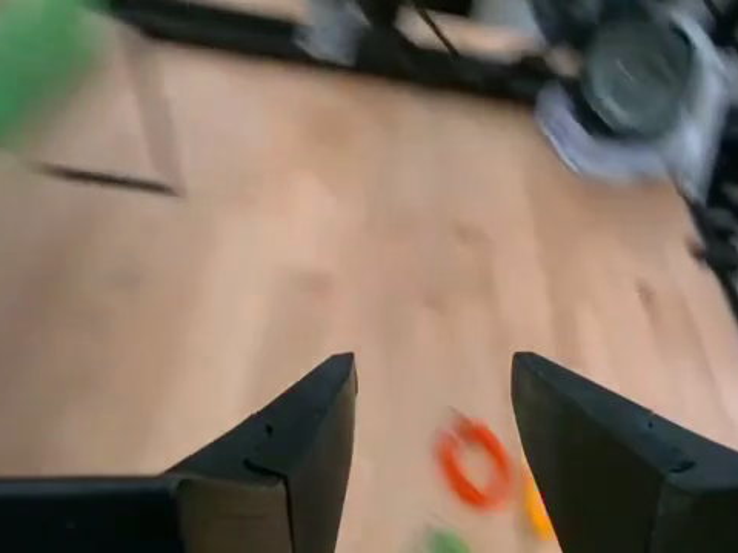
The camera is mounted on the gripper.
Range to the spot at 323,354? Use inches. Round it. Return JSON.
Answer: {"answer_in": 14}
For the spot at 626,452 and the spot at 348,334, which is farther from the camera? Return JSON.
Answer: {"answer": "spot at 348,334"}
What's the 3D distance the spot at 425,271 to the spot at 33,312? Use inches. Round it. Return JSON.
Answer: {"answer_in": 11}
